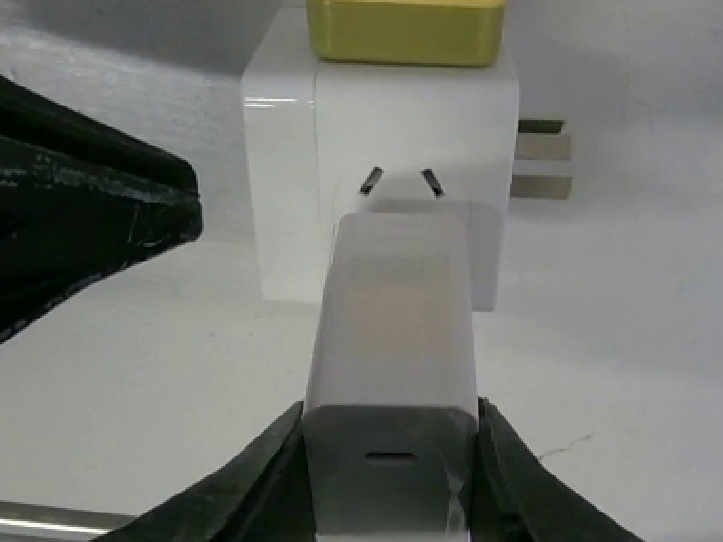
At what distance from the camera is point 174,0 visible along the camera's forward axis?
0.208 meters

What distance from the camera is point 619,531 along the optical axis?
0.081 meters

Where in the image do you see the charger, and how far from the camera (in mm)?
(390, 367), 124 mm

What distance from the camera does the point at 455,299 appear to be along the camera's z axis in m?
0.138

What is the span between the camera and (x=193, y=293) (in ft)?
0.856

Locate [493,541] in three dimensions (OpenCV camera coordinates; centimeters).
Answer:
(1.7, 3.5, 9.4)

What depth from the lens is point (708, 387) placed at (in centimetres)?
26.9

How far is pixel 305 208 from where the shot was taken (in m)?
0.171

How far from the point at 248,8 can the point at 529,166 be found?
91 millimetres

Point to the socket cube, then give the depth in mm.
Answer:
(377,158), 163 mm

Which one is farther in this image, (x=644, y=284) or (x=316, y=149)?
(x=644, y=284)

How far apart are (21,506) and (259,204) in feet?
0.790

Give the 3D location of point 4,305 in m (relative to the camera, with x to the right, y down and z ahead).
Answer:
(-0.072, 0.007, 0.157)

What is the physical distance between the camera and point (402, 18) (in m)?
0.155

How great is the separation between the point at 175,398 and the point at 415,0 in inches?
7.47

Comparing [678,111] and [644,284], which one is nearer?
[678,111]

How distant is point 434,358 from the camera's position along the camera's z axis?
0.412ft

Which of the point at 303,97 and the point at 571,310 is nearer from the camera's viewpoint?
the point at 303,97

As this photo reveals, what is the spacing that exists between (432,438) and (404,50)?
8.3cm
